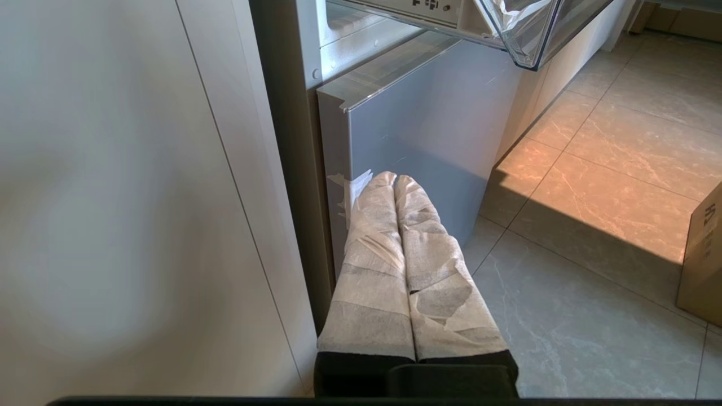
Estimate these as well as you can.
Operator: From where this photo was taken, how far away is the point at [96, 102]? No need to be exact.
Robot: About 28 cm
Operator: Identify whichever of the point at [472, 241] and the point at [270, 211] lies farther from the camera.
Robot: The point at [472, 241]
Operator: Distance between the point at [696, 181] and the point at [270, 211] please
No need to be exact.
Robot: About 171 cm
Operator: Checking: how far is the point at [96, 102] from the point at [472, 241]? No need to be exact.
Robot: About 113 cm
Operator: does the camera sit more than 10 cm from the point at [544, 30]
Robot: Yes
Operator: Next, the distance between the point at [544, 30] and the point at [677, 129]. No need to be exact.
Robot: About 189 cm
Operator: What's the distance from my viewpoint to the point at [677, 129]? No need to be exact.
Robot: About 167 cm
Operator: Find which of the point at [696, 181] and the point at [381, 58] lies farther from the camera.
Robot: The point at [696, 181]
